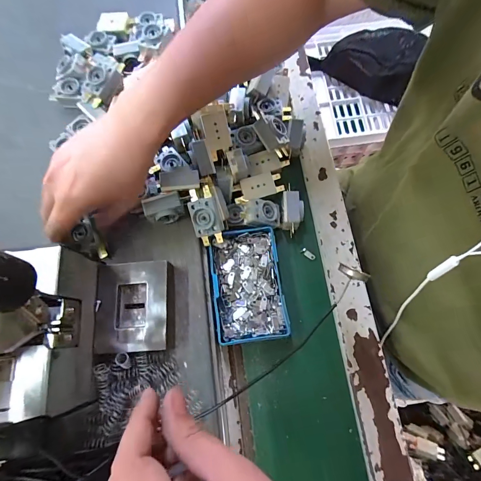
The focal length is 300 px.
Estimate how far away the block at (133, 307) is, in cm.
28.6
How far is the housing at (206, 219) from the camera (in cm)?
30.9
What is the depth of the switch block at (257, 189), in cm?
34.6
